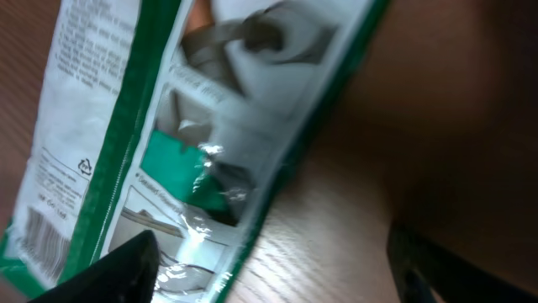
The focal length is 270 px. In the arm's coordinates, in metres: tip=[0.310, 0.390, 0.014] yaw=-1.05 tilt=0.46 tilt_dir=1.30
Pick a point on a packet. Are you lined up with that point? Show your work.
Packet: pixel (193, 84)
Going straight down, the gripper lands at: (283, 227)
Offset right in the picture ≈ -0.030 m
Offset up in the picture ≈ 0.058 m
Picture right, in the arm's axes = (cos(yaw), sin(yaw)) = (cos(-1.05), sin(-1.05)) = (0.498, -0.867)
Picture up, in the arm's axes = (-sin(yaw), cos(yaw)) = (0.867, 0.498)
Move = offset right × picture right + offset up × picture up = -0.030 × (0.498, -0.867) + 0.058 × (0.867, 0.498) = (0.035, 0.055) m
New position = tip + move = (0.310, 0.390) + (0.035, 0.055) = (0.345, 0.445) m
Distance to move = √(0.035² + 0.055²) = 0.065 m
Lined up (within 0.02 m)? 0.065 ≥ 0.02, so no
